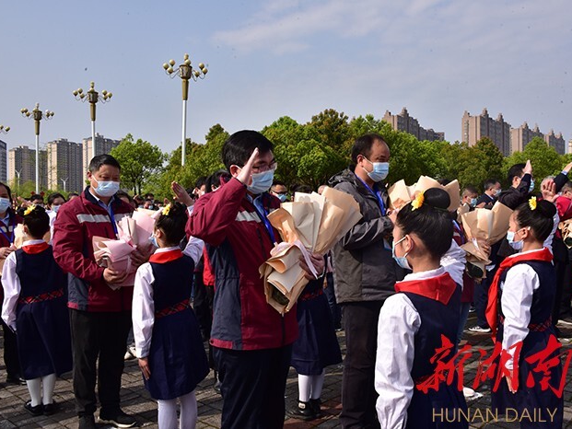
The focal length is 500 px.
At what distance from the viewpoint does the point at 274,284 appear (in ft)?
8.89

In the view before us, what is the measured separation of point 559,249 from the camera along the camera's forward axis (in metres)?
7.79

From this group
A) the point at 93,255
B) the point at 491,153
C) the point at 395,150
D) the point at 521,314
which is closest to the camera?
the point at 521,314

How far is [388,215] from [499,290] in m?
1.02

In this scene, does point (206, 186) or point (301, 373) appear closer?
point (301, 373)

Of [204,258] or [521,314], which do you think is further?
[204,258]

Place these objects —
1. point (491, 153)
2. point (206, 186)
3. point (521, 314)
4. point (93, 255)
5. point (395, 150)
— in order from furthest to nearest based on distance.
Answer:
point (491, 153) → point (395, 150) → point (206, 186) → point (93, 255) → point (521, 314)

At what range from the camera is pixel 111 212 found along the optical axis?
454cm

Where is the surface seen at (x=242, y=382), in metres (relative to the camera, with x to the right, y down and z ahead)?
(-0.25, 0.97, 2.89)

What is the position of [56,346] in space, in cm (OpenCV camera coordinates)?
(-228, 131, 495)

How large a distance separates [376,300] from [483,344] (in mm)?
4092

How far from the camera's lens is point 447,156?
59.1 meters

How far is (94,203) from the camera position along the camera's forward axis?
4.40 meters

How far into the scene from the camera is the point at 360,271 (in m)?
3.85

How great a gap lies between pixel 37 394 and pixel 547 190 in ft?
17.8

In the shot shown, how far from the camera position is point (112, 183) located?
4.45 metres

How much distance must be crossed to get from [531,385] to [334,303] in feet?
16.7

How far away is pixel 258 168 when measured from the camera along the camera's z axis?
3.03m

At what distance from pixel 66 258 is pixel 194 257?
1.10m

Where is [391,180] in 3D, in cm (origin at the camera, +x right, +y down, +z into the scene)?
(958, -307, 4564)

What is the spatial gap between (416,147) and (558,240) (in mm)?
41381

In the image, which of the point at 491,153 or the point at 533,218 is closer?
the point at 533,218

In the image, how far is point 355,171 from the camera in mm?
4272
